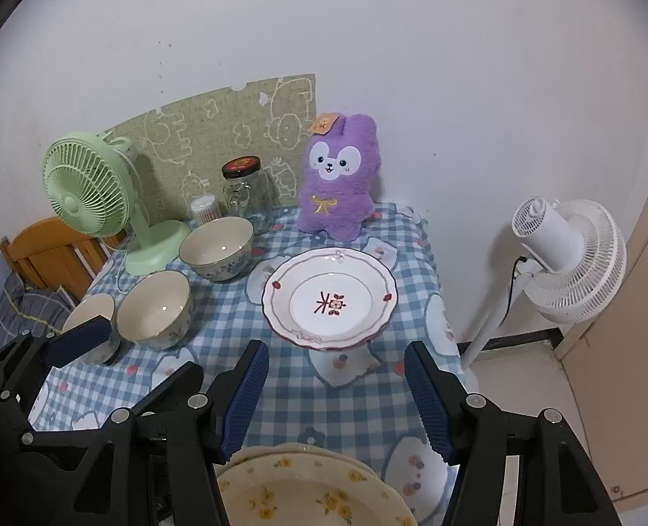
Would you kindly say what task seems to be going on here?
Handling or arranging dishes
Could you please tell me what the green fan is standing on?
The green fan is standing on the table covered with a cloth.
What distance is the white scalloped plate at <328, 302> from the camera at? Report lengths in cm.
38.4
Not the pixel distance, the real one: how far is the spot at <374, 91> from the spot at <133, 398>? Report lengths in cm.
62.5
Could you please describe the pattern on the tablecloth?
The tablecloth has a blue and white checked pattern with white cartoon-like figures on it.
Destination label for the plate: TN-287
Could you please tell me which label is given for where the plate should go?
The plate should go to the place labelled TN-287.
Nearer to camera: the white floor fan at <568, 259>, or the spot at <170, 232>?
white floor fan at <568, 259>
